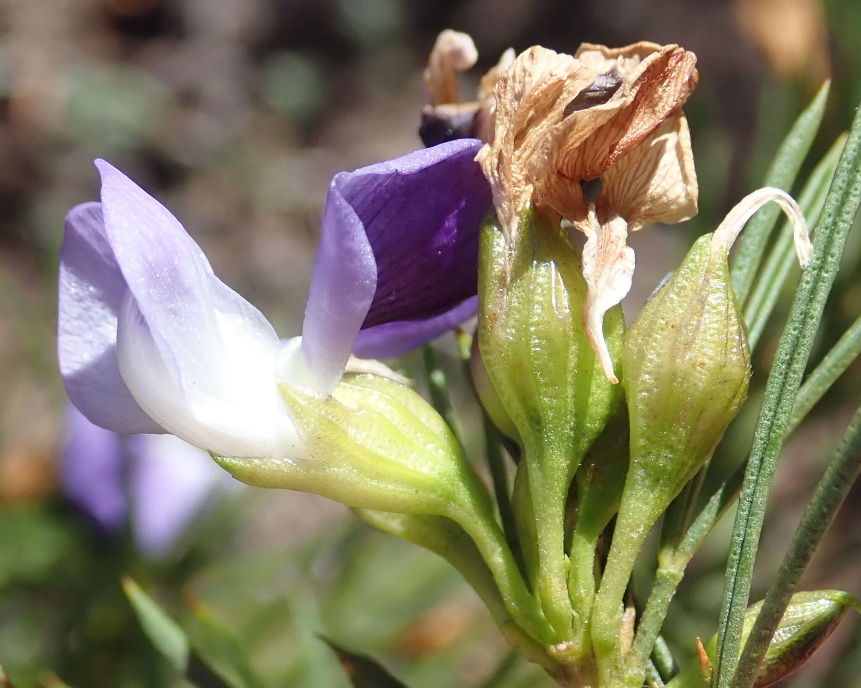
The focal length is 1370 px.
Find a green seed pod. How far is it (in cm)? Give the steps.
Position in the image: (678, 394)
Edges: (603, 673), (754, 191)
Size in pixels = sqrt((754 - 603)**2 + (673 - 191)**2) = 505 px
Physical size ~ 1.4 cm
Depth = focal length * physical size / size in pixels = 1370 * 1.4 / 505 = 3.8 cm
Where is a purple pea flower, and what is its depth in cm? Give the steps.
Position in the image: (220, 339)
Edges: (62, 363), (475, 236)
Size in pixels = sqrt((475 - 62)**2 + (363 - 236)**2) = 432 px
Physical size ~ 1.3 cm
Depth = focal length * physical size / size in pixels = 1370 * 1.3 / 432 = 4.1 cm
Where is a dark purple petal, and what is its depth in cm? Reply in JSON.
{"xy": [395, 252], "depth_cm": 4.3}
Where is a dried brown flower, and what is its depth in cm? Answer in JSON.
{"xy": [589, 146], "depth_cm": 4.0}
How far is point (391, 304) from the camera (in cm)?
4.5
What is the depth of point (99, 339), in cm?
4.5
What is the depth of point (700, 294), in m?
0.04
